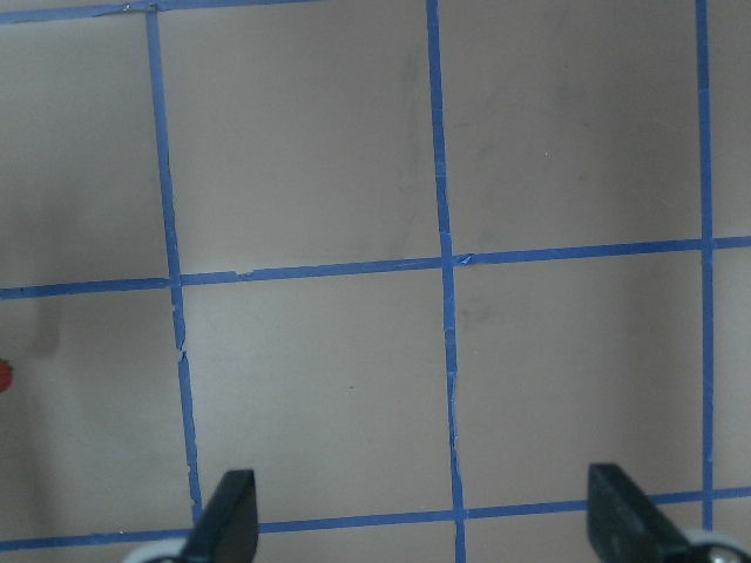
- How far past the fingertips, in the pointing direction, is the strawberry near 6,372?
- about 21.1 cm
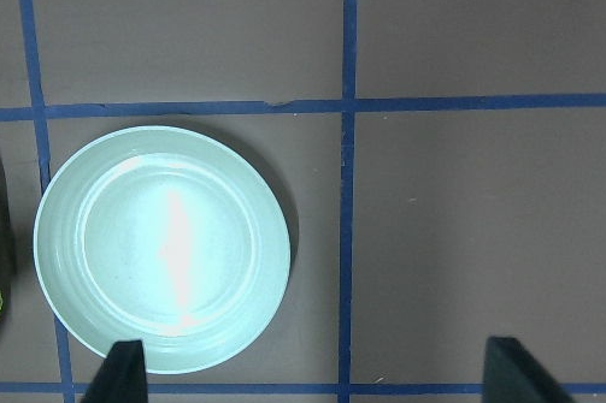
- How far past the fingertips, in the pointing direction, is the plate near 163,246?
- about 28.9 cm
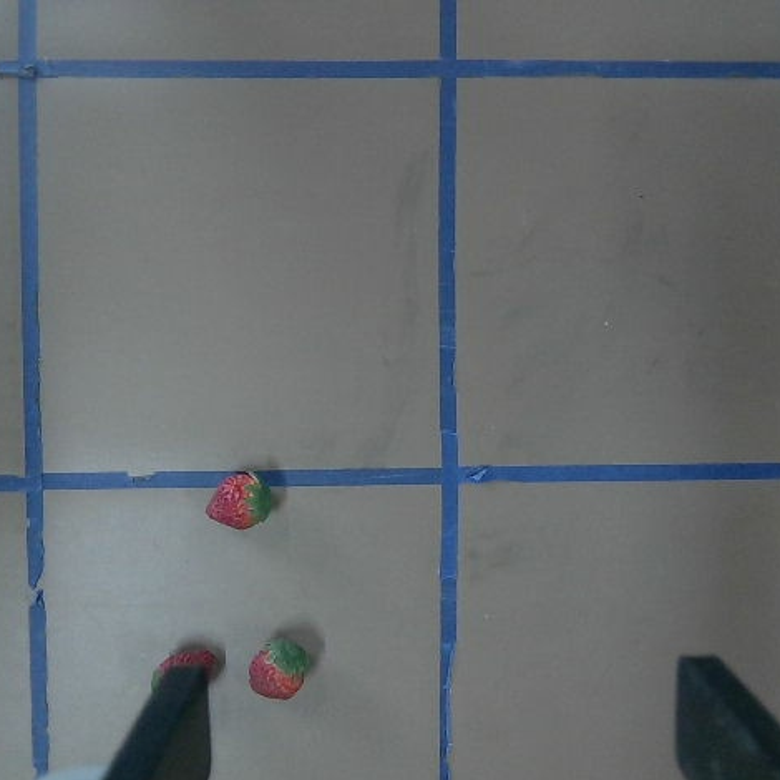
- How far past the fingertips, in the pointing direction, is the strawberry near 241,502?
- about 26.7 cm
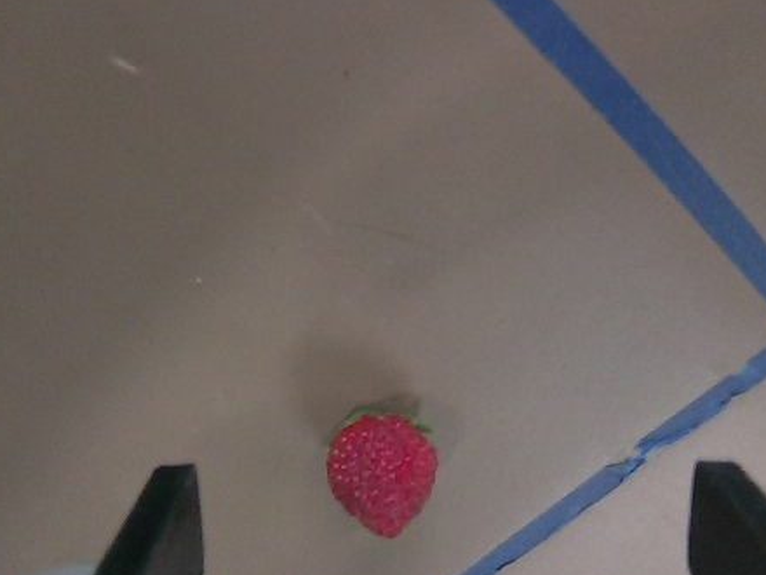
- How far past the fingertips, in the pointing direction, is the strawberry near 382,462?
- about 5.6 cm
